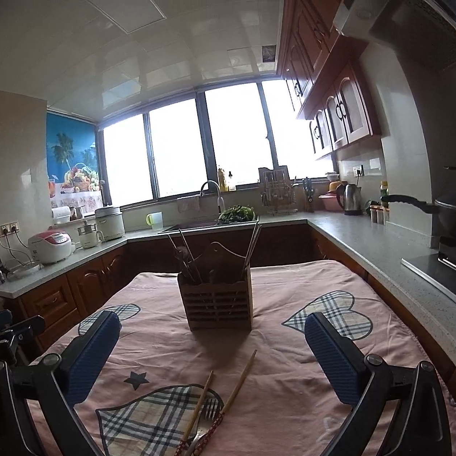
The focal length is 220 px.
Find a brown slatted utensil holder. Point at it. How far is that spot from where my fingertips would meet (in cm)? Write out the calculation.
Where the fingertips would meet: at (212, 309), depth ≈ 12.9 cm
Brown slatted utensil holder: at (210, 305), depth ≈ 46.0 cm
Ahead = object depth - fingertip depth = 46.0 - 12.9 = 33.1 cm
Right of the fingertips ≈ -0.1 cm
Down from the fingertips ≈ 8.6 cm
Total distance = √(ahead² + right² + down²) = √(33.1² + (-0.1)² + 8.6²) = 34.2 cm
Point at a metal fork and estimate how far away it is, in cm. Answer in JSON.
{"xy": [210, 410], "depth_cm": 25.9}
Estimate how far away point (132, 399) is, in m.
0.29
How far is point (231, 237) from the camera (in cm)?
159.0
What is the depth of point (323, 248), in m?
1.09
